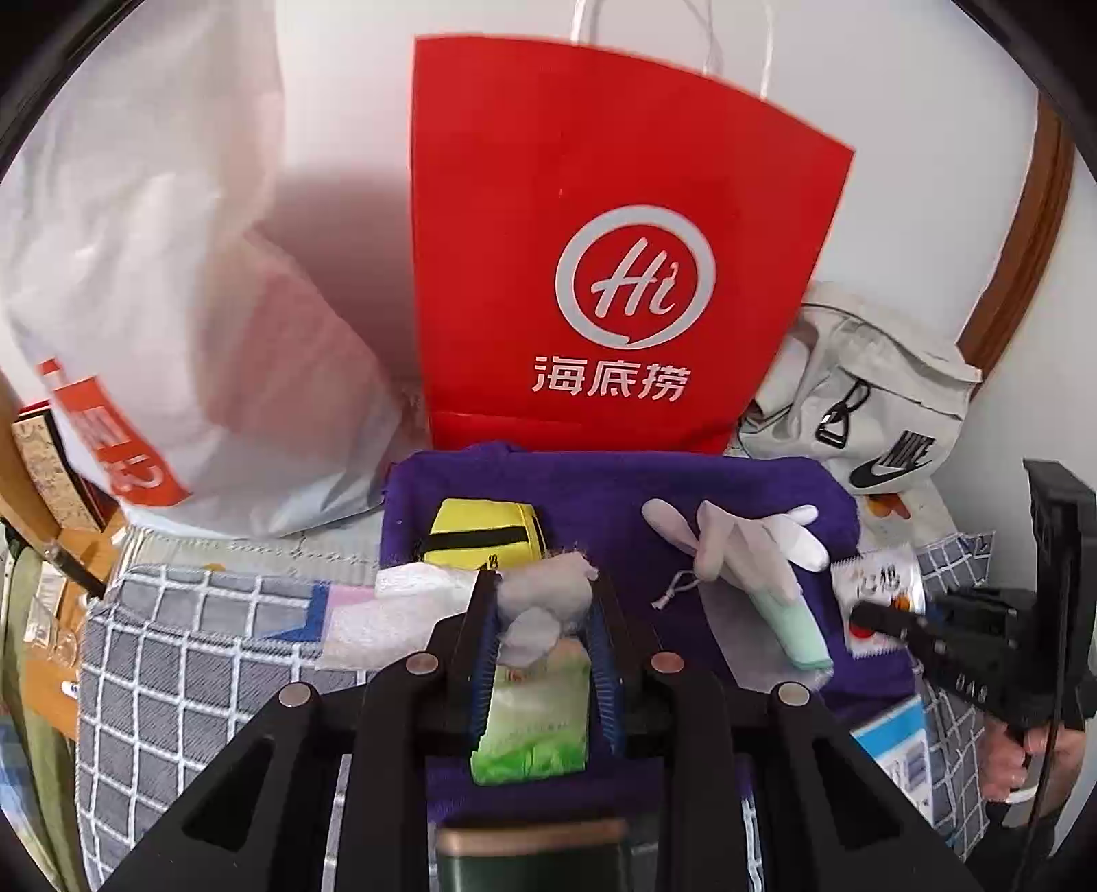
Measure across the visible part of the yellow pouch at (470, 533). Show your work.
Real size ≈ 6.4 cm
Edges: (431, 531), (543, 538)
Size in the image = √((543 − 431)² + (538 − 531)²) = 112 px
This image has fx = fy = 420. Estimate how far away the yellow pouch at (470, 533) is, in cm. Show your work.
Distance from the camera = focal length × real size ÷ size in the image = 420 × 6.4 ÷ 112 = 24.0 cm
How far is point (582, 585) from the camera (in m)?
0.113
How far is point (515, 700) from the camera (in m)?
0.155
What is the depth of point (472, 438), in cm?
27.9
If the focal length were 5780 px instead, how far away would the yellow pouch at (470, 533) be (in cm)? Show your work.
Distance from the camera = focal length × real size ÷ size in the image = 5780 × 6.4 ÷ 112 = 330.3 cm
